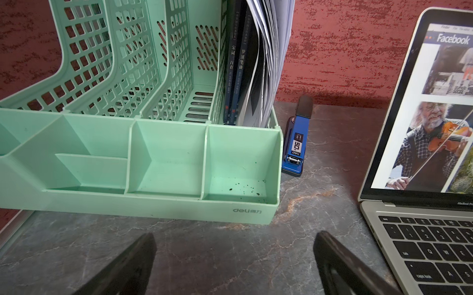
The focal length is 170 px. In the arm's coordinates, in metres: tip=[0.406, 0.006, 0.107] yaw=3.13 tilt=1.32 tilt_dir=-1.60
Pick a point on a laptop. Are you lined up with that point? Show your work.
Laptop: at (416, 196)
Spot straight below the gripper: (227, 284)
Gap right in the picture ≈ 0.251 m
Gap up in the picture ≈ 0.088 m
Picture right, in the arm's axes = (cos(yaw), sin(yaw)) = (cos(3.13), sin(3.13)) = (-1.000, 0.012)
Picture up, in the arm's axes = (-sin(yaw), cos(yaw)) = (-0.012, -1.000)
Move = gap right × picture right + gap up × picture up = 0.251 × (-1.000, 0.012) + 0.088 × (-0.012, -1.000) = (-0.252, -0.085) m
New position = tip + move = (0.406, 0.006) + (-0.252, -0.085) = (0.154, -0.079) m
Distance to move = √((-0.252)² + (-0.085)²) = 0.266 m
Lined up (within 0.02 m)? 0.266 ≥ 0.02, so no
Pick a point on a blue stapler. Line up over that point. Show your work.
Blue stapler: at (298, 122)
Spot straight below the gripper: (227, 284)
Gap right in the picture ≈ 0.109 m
Gap up in the picture ≈ 0.194 m
Picture right, in the arm's axes = (cos(yaw), sin(yaw)) = (cos(3.13), sin(3.13)) = (-1.000, 0.012)
Picture up, in the arm's axes = (-sin(yaw), cos(yaw)) = (-0.012, -1.000)
Move = gap right × picture right + gap up × picture up = 0.109 × (-1.000, 0.012) + 0.194 × (-0.012, -1.000) = (-0.111, -0.193) m
New position = tip + move = (0.406, 0.006) + (-0.111, -0.193) = (0.295, -0.187) m
Distance to move = √((-0.111)² + (-0.193)²) = 0.223 m
Lined up before moving (within 0.02 m)? 0.223 ≥ 0.02, so no
